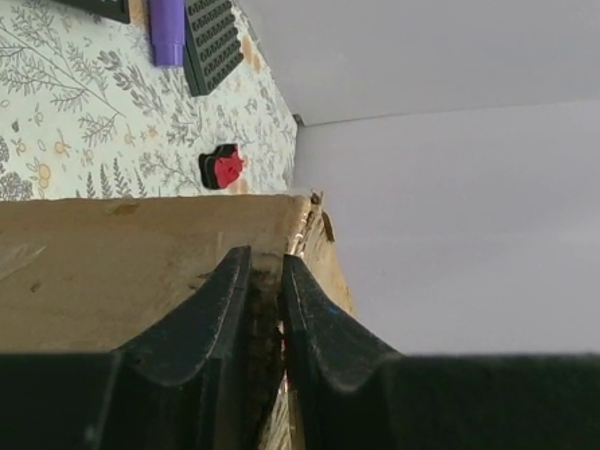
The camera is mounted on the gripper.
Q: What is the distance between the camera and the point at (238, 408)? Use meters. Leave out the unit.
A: 0.104
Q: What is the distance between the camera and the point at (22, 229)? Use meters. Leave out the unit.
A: 0.193
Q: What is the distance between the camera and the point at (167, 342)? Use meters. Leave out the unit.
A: 0.084
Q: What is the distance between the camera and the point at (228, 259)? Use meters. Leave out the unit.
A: 0.137
